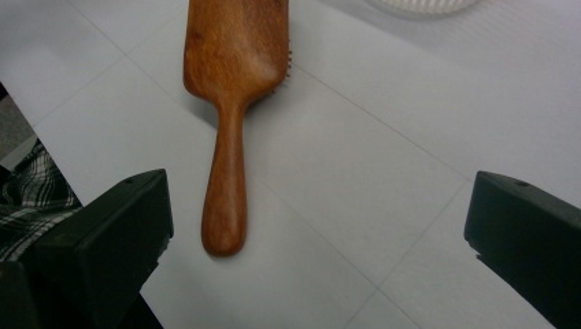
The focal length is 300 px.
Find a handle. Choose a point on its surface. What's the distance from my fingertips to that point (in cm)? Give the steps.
Where the fingertips would meet: at (313, 187), depth ≈ 11.2 cm
Handle: at (225, 204), depth ≈ 19.0 cm
Forward = object depth - fingertip depth = 19.0 - 11.2 = 7.8 cm
Right of the fingertips ≈ -5.0 cm
Down from the fingertips ≈ 1.7 cm
Straight-line distance = √(forward² + right² + down²) = √(7.8² + (-5.0)² + 1.7²) = 9.4 cm
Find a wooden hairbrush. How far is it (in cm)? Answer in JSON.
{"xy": [236, 33], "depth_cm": 21.7}
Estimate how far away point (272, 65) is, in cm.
21.1
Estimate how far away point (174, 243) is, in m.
0.207
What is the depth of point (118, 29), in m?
0.310
